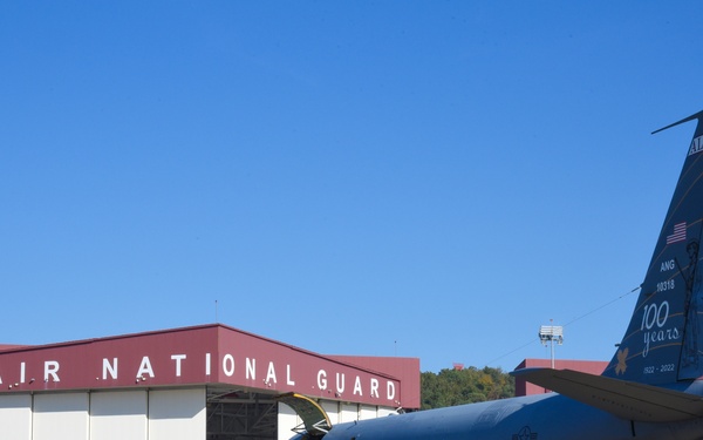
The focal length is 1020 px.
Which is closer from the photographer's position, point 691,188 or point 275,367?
point 691,188

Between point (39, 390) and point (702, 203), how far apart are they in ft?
86.6

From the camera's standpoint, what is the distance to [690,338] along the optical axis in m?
15.3

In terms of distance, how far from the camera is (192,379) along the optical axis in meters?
33.3

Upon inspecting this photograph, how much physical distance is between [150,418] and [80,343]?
12.1 feet

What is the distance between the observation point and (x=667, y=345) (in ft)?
51.3

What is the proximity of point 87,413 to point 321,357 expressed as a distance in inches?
370

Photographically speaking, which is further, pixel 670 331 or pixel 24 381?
pixel 24 381

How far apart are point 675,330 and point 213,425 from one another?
1334 inches

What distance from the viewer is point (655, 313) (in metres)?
16.2

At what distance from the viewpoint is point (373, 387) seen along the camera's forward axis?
44.0 meters

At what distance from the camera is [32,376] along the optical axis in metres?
35.7

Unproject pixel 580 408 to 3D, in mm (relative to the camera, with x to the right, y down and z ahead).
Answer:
(3560, 2932, 15828)

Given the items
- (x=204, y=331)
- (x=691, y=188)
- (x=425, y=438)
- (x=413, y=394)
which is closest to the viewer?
(x=691, y=188)

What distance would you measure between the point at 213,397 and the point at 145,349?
197 inches

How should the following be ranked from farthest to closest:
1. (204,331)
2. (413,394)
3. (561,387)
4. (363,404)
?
(413,394) → (363,404) → (204,331) → (561,387)

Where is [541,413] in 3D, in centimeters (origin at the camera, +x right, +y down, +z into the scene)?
(313, 317, 1672)

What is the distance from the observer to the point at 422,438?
19.6 m

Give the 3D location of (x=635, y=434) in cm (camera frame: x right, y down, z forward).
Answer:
(403, 304, 1443)

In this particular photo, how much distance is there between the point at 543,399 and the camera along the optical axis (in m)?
17.3

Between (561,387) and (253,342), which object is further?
(253,342)

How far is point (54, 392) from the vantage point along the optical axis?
35812 mm

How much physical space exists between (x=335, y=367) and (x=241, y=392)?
3.87m
